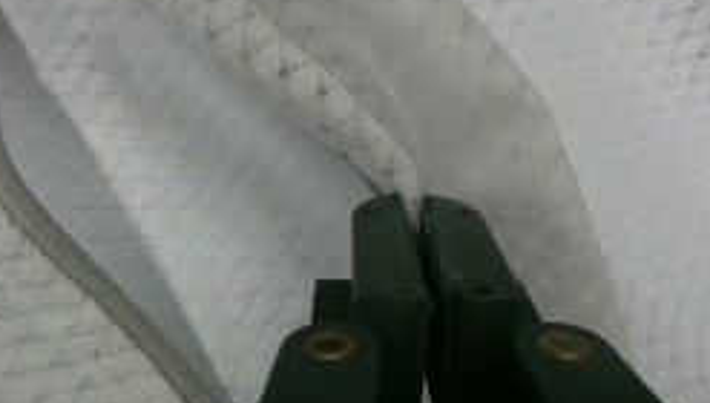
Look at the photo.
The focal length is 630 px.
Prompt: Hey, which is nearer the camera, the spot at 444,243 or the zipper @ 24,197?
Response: spot at 444,243

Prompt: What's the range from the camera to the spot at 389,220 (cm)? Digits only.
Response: 9.6

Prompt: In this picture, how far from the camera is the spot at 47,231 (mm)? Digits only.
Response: 111

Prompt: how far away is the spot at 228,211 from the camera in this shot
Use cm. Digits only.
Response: 12.0

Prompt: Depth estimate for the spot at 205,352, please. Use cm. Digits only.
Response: 10.9

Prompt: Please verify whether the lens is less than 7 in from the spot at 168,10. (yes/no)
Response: Yes

